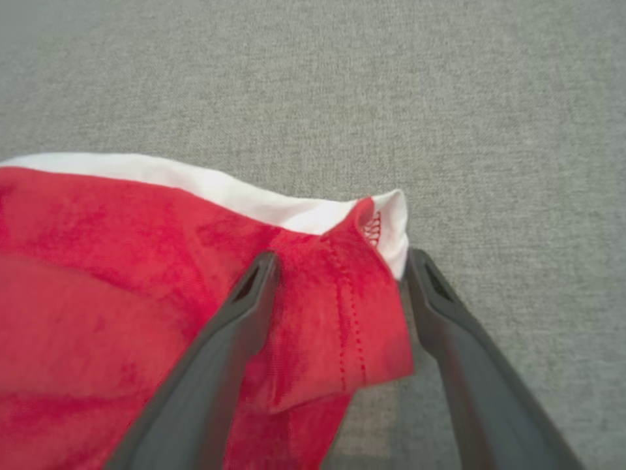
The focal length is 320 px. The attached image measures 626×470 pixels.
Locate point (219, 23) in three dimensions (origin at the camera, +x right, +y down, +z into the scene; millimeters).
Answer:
(-47, -106, 162)

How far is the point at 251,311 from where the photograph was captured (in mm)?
82

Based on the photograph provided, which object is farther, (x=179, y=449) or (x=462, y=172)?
(x=462, y=172)

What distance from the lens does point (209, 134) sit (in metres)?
0.132

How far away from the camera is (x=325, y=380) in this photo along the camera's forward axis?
86 mm

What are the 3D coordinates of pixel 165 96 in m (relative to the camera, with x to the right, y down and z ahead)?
(-0.065, -0.061, 0.146)

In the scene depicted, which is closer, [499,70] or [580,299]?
[580,299]

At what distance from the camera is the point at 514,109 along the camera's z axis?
11.3 cm

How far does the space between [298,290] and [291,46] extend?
0.113 meters

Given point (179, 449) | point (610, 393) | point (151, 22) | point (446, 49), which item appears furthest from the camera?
point (151, 22)

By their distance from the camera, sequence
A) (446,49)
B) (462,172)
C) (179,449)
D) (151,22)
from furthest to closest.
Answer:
1. (151,22)
2. (446,49)
3. (462,172)
4. (179,449)

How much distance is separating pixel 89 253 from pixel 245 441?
0.083 meters

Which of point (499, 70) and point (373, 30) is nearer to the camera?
point (499, 70)

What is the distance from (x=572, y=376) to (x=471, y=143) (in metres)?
0.078

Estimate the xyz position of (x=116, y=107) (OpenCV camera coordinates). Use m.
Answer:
(-0.089, -0.058, 0.149)

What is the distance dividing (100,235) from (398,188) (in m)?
0.106

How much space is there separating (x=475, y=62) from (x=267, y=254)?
11.2cm

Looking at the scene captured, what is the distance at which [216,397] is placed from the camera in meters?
0.066

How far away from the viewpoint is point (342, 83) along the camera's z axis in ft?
0.431

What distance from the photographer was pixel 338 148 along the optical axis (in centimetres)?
11.9

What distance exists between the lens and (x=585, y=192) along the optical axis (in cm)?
9.8

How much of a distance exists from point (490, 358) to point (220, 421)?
0.058m

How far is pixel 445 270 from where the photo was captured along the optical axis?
0.318 feet
